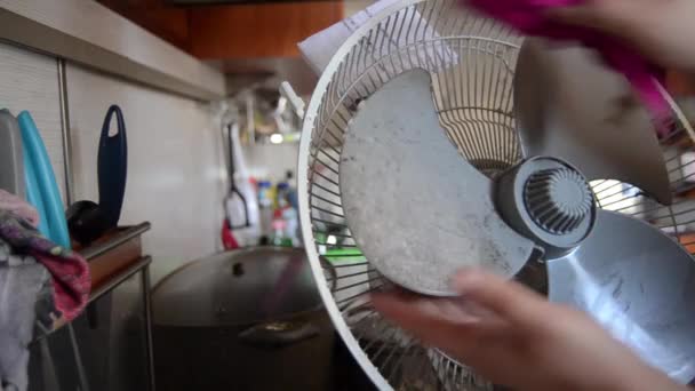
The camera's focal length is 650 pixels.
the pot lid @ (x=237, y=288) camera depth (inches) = 42
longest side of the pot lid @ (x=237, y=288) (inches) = 11
